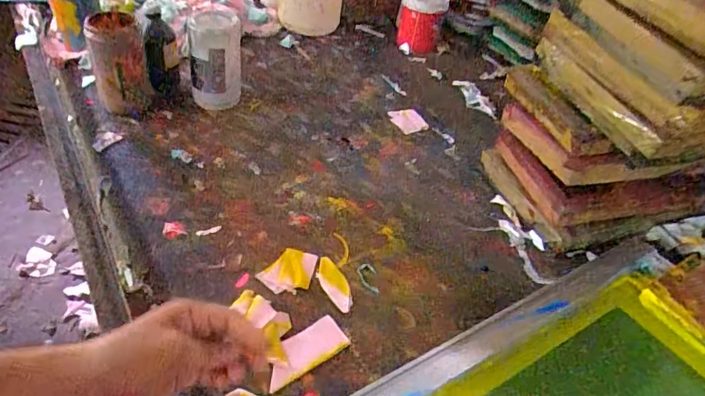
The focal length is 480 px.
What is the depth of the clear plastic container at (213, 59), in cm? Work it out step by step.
Edge pixels: (213, 7), (218, 110)
Real size ≈ 20.2 cm
Size in pixels = √((218 - 213)² + (110 - 7)²) = 103 px
Depth = focal length × real size / size in pixels = 480 × 20.2 / 103 = 94.1 cm
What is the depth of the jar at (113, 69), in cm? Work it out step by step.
Edge pixels: (108, 11), (129, 115)
Real size ≈ 19.4 cm
Size in pixels = √((129 - 108)² + (115 - 11)²) = 106 px
Depth = focal length × real size / size in pixels = 480 × 19.4 / 106 = 87.8 cm
